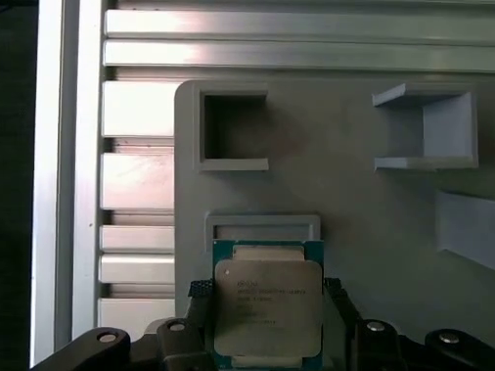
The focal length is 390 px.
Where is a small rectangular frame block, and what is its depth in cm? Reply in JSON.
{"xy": [435, 114], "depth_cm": 19.8}
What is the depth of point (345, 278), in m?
0.21
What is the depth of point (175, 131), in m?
0.21
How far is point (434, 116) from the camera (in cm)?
19.9
